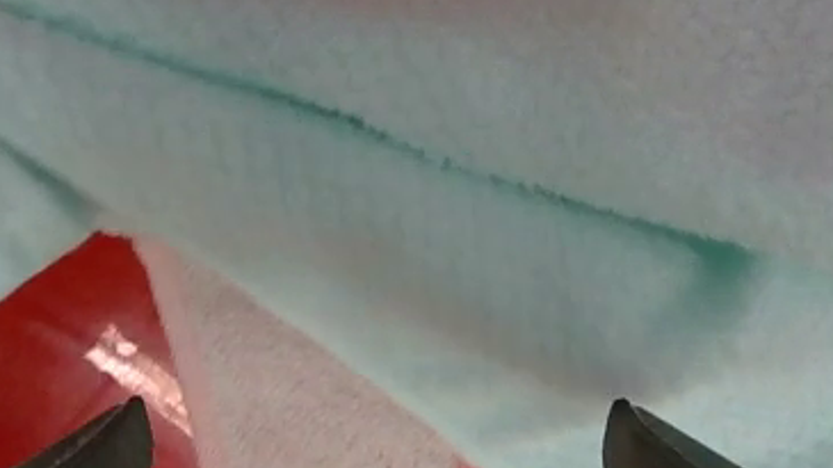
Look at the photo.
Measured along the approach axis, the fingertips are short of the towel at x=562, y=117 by 3 centimetres.
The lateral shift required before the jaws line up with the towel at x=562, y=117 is 3 centimetres right.
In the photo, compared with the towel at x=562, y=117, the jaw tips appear lower.
